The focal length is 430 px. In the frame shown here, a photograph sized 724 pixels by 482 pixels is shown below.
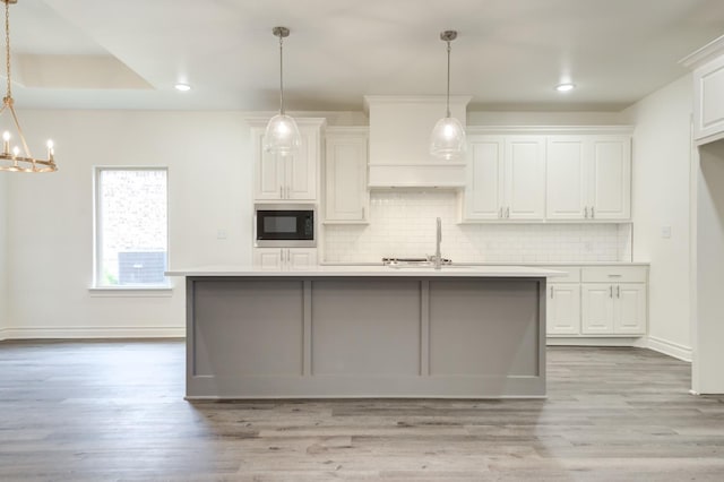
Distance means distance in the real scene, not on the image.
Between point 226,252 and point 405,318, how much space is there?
2.93 metres

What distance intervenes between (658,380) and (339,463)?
2.90 metres

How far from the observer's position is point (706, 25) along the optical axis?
3.21 m

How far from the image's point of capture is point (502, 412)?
2.89 m

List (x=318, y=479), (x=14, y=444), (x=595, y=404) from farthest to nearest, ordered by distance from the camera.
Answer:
(x=595, y=404) → (x=14, y=444) → (x=318, y=479)

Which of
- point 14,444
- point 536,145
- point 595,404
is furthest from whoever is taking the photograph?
point 536,145

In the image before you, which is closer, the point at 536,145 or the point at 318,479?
the point at 318,479

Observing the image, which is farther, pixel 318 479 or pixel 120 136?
pixel 120 136

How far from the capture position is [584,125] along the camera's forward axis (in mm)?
5285

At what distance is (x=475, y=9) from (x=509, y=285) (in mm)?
1931

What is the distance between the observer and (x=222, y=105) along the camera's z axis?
16.6 ft

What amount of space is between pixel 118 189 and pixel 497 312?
15.3 ft

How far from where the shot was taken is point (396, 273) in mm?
2984

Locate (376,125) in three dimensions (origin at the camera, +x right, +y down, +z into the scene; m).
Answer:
(0.15, -1.26, 4.73)

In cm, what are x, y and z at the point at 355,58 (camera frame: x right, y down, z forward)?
(-5, -157, 375)

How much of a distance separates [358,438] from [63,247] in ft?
15.1

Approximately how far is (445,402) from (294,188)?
2.74m

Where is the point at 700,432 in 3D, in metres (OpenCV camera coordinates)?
(2.02, 1.14, 2.59)

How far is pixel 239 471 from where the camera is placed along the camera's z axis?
2143mm

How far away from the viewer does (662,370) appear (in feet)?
12.7

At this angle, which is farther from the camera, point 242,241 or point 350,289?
point 242,241

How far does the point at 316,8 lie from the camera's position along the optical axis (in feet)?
9.68

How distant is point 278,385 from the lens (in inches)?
124
